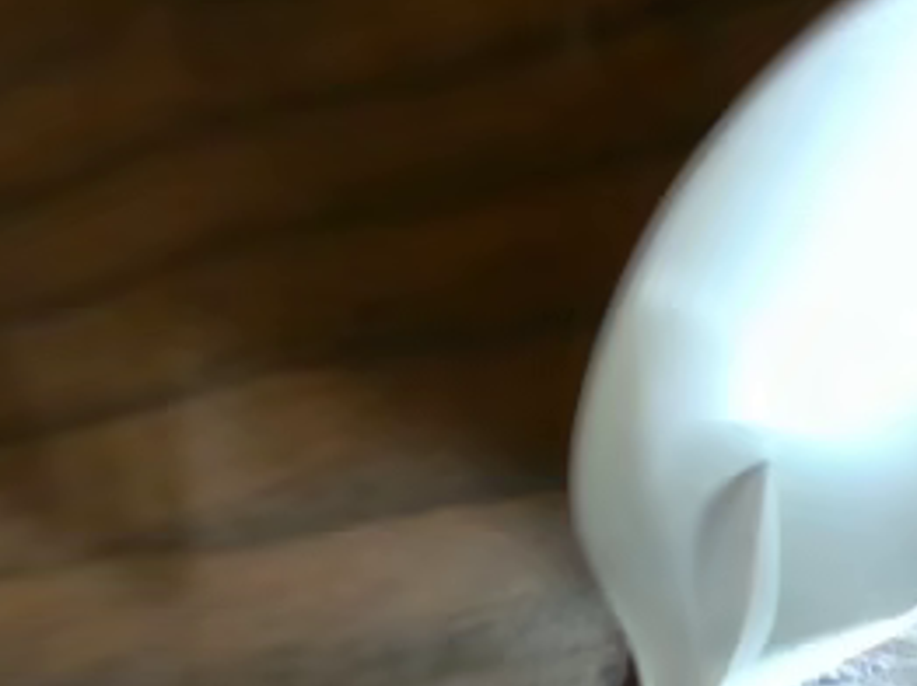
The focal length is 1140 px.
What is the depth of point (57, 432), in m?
0.113
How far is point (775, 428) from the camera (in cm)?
9.9
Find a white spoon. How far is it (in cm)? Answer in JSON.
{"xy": [862, 316], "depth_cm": 9.3}
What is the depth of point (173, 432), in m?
0.111
